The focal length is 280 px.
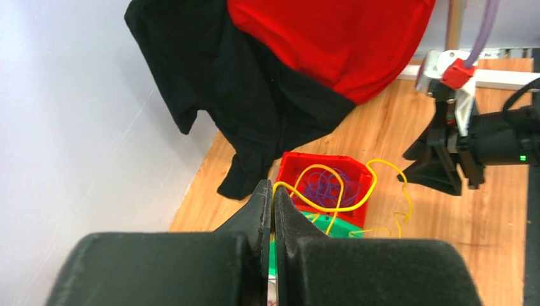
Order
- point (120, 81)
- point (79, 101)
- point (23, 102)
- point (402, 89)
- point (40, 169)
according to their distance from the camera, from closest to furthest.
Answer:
point (23, 102) → point (40, 169) → point (79, 101) → point (120, 81) → point (402, 89)

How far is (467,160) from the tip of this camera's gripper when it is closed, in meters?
0.245

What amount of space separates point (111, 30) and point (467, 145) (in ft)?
1.978

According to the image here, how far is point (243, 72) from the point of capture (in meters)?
0.559

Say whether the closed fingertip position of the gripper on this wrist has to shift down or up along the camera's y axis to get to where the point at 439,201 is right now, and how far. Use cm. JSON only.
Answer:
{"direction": "down", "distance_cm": 6.5}

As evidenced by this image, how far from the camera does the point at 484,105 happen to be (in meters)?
0.553

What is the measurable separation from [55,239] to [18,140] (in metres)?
0.186

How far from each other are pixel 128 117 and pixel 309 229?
23.26 inches

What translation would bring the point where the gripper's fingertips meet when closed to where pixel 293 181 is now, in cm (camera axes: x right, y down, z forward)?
(4.2, 3.9, 47.2)

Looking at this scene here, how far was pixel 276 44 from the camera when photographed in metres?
0.551

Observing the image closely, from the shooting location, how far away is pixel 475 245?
0.451 m

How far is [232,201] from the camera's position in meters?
0.676

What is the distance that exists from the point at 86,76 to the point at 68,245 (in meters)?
0.316

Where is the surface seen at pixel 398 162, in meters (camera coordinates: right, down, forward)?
(0.255, 0.013, 0.567)

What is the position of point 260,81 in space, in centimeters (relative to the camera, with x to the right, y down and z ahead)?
(-3.2, -16.0, 59.5)

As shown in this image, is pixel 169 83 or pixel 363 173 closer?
pixel 169 83

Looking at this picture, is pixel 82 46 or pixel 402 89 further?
pixel 402 89

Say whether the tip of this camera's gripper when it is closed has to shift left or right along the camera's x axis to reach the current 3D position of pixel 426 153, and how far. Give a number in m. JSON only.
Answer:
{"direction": "right", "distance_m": 0.178}

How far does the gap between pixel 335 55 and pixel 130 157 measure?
1.682 feet

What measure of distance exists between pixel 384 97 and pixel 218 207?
48.3cm

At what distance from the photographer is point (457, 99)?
10.47 inches

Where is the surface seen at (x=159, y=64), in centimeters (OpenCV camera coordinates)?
(-19.7, -15.7, 46.7)

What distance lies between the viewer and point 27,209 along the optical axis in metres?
0.450

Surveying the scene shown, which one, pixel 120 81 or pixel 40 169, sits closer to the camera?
pixel 40 169

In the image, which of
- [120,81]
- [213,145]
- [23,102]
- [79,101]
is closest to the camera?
[23,102]

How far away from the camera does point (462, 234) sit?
0.465 m

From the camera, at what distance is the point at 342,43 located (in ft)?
2.036
